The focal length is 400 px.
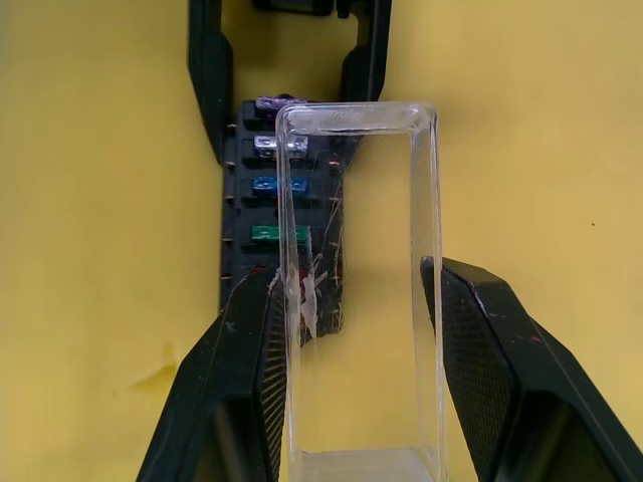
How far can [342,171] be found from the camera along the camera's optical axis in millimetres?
148

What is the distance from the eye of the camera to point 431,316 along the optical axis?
9.3cm

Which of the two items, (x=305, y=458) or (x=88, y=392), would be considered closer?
(x=305, y=458)

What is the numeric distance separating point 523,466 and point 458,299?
30 mm

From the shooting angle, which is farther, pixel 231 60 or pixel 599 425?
pixel 231 60

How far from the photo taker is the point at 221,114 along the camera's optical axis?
0.484 ft

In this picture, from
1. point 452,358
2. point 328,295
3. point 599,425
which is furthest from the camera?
point 328,295

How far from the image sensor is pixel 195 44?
0.142 meters

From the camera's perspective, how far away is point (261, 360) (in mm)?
63

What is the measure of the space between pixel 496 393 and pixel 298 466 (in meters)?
0.062

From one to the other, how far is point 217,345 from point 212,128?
104 millimetres

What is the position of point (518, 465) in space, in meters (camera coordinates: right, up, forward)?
(0.032, -0.036, 0.062)

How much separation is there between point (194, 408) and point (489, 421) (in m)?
0.048

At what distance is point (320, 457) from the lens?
0.342ft

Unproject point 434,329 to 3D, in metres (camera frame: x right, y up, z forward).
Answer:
(0.027, -0.022, 0.094)

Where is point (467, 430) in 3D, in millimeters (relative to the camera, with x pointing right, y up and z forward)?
(28, -37, 75)

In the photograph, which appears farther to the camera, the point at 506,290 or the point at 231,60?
the point at 231,60

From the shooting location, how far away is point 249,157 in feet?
0.479

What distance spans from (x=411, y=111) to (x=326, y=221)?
1.82 inches

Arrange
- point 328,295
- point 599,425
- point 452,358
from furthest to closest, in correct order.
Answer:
point 328,295 → point 452,358 → point 599,425

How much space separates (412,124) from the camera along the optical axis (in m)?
0.111

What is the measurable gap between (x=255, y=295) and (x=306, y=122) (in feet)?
0.171

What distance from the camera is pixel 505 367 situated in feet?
0.198
